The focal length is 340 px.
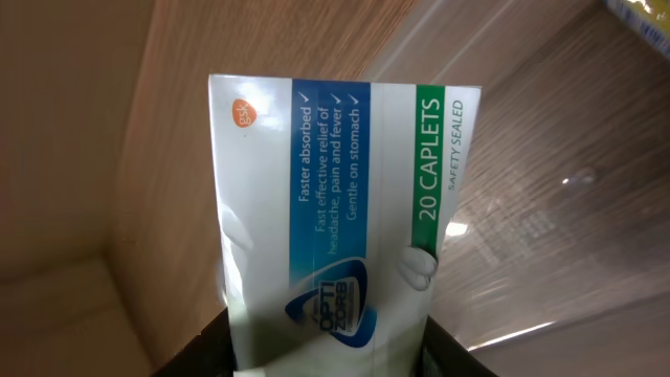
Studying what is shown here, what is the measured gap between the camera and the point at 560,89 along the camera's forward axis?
0.153 meters

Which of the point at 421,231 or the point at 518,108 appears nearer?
the point at 421,231

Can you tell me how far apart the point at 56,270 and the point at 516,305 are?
811 mm

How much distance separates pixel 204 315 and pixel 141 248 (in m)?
0.193

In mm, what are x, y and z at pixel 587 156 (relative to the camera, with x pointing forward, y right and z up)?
(152, 115, 14)

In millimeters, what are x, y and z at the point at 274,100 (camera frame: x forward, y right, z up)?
(65, -11, 17)

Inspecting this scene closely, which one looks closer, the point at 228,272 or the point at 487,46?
the point at 228,272

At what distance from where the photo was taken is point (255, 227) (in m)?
0.067

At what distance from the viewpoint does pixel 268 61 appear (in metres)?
0.275

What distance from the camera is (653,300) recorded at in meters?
0.147

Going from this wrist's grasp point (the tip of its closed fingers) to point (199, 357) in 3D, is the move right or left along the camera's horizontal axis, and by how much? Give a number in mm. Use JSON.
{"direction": "left", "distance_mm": 23}

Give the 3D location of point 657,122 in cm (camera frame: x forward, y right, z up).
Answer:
(13.5, 13.1, 2.6)

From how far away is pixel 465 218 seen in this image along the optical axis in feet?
0.636

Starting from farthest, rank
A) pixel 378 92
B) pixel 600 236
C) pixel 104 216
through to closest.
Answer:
1. pixel 104 216
2. pixel 600 236
3. pixel 378 92

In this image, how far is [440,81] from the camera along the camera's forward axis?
0.617 feet

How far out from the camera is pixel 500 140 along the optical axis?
174mm

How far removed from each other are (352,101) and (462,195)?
146 millimetres

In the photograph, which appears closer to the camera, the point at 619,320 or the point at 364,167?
the point at 364,167

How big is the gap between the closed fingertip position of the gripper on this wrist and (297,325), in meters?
0.028

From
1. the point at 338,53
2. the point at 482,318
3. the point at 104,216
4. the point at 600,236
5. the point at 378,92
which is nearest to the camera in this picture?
the point at 378,92

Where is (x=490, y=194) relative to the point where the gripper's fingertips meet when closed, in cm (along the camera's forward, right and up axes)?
(8.8, 8.6, 3.1)

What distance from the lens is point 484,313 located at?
197mm

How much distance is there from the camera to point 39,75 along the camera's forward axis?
1.169ft

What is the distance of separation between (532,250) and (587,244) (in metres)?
0.024

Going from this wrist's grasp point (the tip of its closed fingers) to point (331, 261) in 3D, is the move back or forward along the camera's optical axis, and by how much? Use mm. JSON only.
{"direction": "back", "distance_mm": 27}

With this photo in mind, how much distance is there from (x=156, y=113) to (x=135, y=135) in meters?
0.083

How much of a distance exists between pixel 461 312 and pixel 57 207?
0.622 meters
